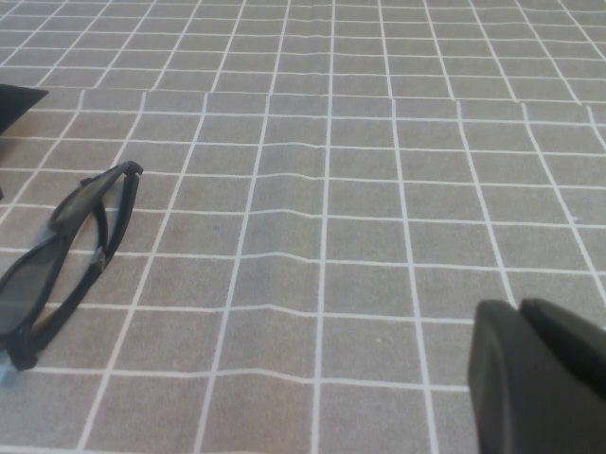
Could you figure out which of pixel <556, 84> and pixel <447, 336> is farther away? Pixel <556, 84>.
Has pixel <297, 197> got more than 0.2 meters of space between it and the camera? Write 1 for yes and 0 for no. 1
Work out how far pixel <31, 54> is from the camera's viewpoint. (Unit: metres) About 0.544 meters.
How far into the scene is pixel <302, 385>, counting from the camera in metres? About 0.269 meters.
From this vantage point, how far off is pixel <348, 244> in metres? About 0.343 meters.
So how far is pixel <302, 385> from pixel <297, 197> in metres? About 0.143 meters.
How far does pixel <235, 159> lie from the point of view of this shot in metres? About 0.408 meters.
